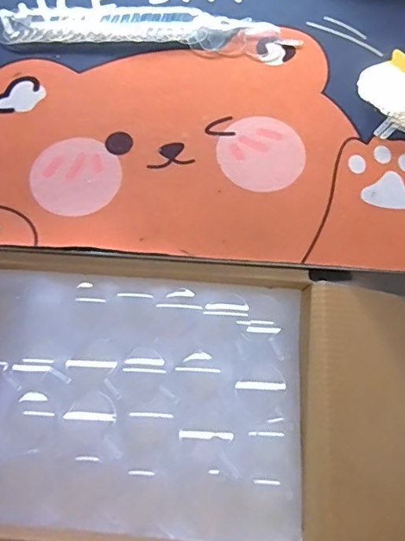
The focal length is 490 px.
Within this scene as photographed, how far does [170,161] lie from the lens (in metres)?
0.535

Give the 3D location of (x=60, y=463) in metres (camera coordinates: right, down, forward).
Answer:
(-0.144, 0.186, 0.553)

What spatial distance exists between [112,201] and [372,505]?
1.223 feet

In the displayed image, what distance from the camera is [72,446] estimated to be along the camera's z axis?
0.557 m

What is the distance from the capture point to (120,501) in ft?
1.801

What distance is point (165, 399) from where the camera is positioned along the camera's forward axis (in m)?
0.565

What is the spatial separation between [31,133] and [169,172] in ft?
0.537

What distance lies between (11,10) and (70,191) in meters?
0.266

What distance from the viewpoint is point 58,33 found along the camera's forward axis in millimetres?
560

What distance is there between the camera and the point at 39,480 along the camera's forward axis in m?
0.549

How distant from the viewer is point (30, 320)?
1.903 feet

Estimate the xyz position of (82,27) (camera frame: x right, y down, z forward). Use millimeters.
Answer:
(-149, -298, 564)

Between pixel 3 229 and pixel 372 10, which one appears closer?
pixel 3 229

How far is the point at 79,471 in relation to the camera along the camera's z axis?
55.2cm

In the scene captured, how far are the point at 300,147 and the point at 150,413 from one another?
328mm

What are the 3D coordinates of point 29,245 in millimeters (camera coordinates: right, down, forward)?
(-176, -30, 512)

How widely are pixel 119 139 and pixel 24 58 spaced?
165 mm

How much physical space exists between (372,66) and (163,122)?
25.8 cm

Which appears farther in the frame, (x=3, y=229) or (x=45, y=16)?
(x=45, y=16)

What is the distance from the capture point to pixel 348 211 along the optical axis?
52.7 cm
